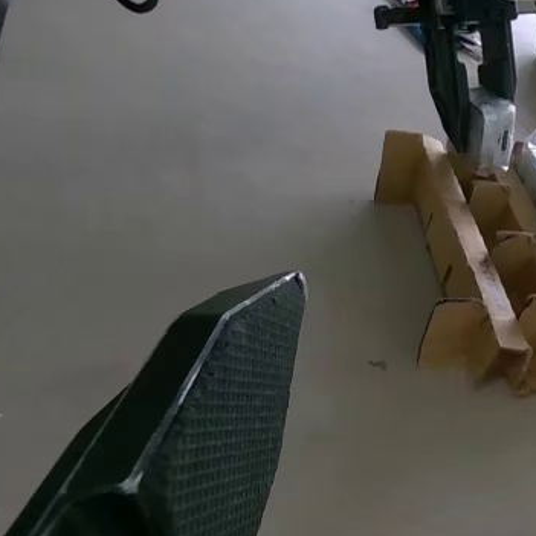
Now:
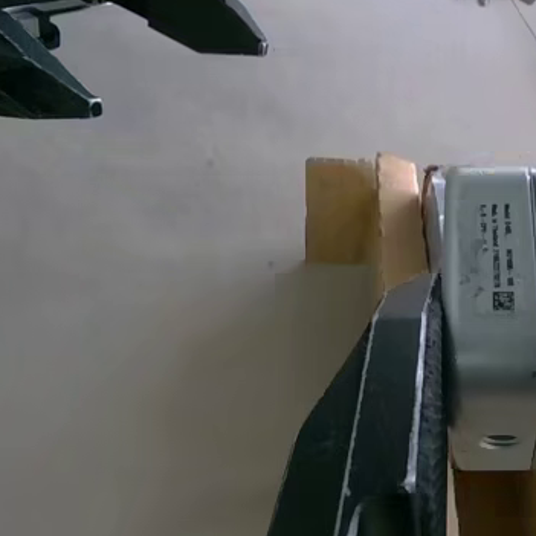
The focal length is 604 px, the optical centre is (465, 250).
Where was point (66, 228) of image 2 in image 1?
[220, 182]
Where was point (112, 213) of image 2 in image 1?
[245, 175]
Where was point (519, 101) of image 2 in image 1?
hidden
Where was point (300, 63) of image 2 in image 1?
[337, 95]
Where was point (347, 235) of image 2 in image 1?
[402, 181]
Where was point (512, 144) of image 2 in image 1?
hidden
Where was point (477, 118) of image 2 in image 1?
hidden
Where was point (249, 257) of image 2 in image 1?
[336, 201]
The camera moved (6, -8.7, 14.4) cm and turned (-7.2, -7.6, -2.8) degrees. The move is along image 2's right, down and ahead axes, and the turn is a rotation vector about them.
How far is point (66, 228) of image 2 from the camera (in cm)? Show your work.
Match in image 1: (220, 182)
Lens distortion: too large to triangulate
Estimated depth ≈ 23.5 cm
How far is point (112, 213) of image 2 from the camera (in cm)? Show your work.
Match in image 1: (245, 175)
Lens distortion: small
Without the rotation = (245, 175) rotated by (7.2, 7.6, 2.8) degrees = (334, 92)
Disparity in x = 334 - 112 = 222 px
Pixels from centre = 334 - 465 = -131 px
Depth = (focal length * move right - pixels from centre * move ahead) / disparity = (604 * 6 - (-131) * 14.4) / 222 = (3624 - (-1886.4)) / 222 = 5510.4 / 222 = 24.8 cm
